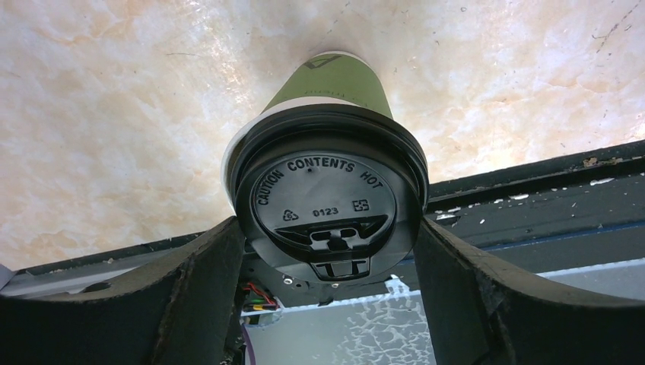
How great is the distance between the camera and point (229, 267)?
0.406 ft

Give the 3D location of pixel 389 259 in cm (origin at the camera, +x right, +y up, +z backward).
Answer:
(2.8, -3.6, -15.2)

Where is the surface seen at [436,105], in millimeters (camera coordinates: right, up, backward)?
(79, 56, -239)

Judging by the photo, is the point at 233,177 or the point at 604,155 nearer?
the point at 233,177

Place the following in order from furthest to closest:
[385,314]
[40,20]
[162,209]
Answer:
1. [385,314]
2. [162,209]
3. [40,20]

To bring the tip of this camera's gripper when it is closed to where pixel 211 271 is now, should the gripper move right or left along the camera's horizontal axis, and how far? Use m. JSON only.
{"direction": "left", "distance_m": 0.037}

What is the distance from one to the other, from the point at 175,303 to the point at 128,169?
25.3 cm

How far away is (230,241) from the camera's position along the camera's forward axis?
0.411 ft

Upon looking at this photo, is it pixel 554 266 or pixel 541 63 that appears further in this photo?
pixel 554 266

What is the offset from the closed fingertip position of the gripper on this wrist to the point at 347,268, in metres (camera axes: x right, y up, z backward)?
(0.009, -0.021, -0.006)

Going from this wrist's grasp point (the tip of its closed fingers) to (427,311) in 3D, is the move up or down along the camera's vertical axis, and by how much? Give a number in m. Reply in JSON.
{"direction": "down", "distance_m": 0.030}

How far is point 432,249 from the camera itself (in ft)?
0.391

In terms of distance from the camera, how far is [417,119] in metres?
0.247

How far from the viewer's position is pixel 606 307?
0.147ft

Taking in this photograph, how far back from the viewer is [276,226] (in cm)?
14.3

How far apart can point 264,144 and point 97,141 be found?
22.2 cm

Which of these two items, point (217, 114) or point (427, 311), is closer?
point (427, 311)

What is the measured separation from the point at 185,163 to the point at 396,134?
217 mm

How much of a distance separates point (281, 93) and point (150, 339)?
12.4 centimetres

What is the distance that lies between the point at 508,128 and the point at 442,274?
187mm

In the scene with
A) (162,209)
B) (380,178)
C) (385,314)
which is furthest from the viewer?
(385,314)

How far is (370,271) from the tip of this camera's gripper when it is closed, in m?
0.031

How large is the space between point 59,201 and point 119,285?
323 mm

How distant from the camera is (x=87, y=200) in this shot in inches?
12.41

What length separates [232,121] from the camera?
0.254m

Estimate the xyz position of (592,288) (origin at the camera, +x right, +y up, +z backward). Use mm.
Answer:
(294, -118, -361)

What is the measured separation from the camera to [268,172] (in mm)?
125
